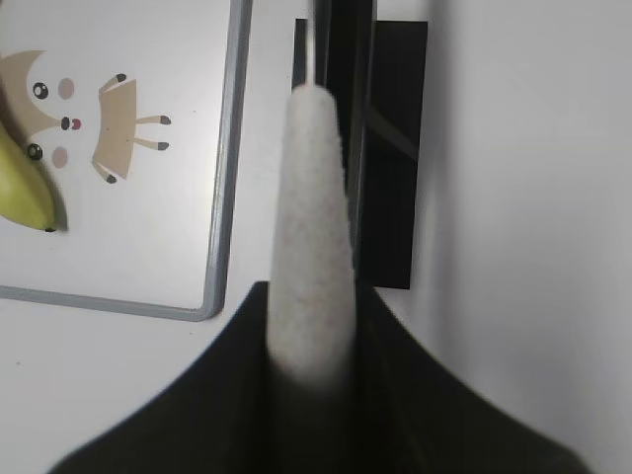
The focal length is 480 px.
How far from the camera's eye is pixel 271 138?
0.297 metres

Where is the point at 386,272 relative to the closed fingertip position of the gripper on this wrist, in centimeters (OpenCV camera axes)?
(4.2, 0.6, 16.6)

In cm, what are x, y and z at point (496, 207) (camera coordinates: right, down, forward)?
(10.4, -0.6, 28.3)

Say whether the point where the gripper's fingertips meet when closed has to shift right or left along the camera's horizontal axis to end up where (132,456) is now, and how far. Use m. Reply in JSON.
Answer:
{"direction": "left", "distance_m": 0.020}

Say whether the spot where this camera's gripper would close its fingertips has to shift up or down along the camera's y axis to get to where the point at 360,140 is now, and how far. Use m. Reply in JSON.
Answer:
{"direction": "up", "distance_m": 0.053}

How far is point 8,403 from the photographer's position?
1.047 feet

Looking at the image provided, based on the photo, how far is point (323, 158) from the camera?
10.6 centimetres

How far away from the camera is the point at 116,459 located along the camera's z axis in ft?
0.184

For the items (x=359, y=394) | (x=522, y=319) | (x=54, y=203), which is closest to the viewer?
(x=359, y=394)

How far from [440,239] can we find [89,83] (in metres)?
0.236

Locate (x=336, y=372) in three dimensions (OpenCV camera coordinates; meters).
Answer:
(0.003, 0.028, 0.087)

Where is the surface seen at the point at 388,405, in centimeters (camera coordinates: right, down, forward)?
(1.0, 2.7, 7.0)

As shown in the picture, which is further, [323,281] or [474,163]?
[474,163]

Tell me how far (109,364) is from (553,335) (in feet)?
0.890

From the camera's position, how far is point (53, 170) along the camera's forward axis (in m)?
0.307

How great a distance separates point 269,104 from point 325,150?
20.0 centimetres

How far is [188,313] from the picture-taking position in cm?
29.8

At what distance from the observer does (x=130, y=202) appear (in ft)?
0.991

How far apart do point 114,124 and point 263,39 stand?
0.106m

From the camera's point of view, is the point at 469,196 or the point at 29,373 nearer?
the point at 469,196

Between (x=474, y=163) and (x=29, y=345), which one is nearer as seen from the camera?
(x=474, y=163)

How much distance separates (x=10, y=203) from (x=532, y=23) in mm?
317

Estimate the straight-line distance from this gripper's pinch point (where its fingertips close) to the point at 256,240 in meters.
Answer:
0.183

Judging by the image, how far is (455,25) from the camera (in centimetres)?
28.4

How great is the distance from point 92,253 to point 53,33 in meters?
0.140

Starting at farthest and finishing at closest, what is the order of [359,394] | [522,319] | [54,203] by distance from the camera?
[54,203]
[522,319]
[359,394]

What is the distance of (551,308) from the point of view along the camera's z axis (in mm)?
281
